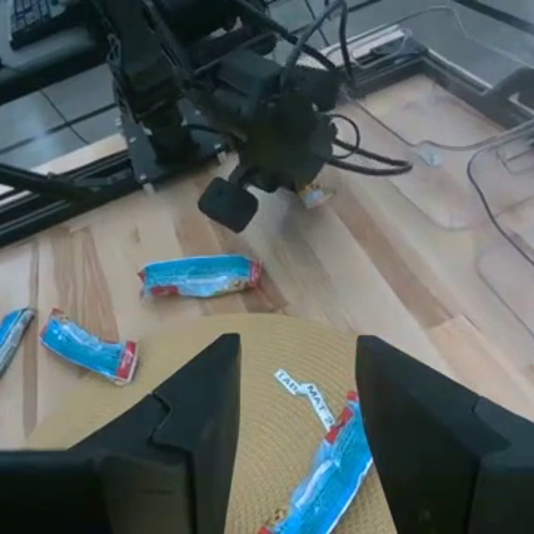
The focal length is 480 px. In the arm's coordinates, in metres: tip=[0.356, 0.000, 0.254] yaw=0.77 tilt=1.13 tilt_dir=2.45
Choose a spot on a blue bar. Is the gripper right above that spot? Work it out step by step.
Blue bar: at (321, 475)
Where the gripper would land: below the picture
Gap right in the picture ≈ -0.022 m
Gap up in the picture ≈ 0.063 m
Picture right, in the arm's axes = (cos(yaw), sin(yaw)) = (cos(0.77), sin(0.77)) = (0.718, 0.696)
Picture up, in the arm's axes = (-sin(yaw), cos(yaw)) = (-0.696, 0.718)
Move = gap right · picture right + gap up · picture up = -0.022 · (0.718, 0.696) + 0.063 · (-0.696, 0.718) = (-0.060, 0.030) m
New position = tip + move = (0.356, 0.000) + (-0.060, 0.030) = (0.296, 0.030) m
Length of the move = √((-0.060)² + 0.030²) = 0.067 m
Lined up (within 0.02 m)? 0.067 ≥ 0.02, so no
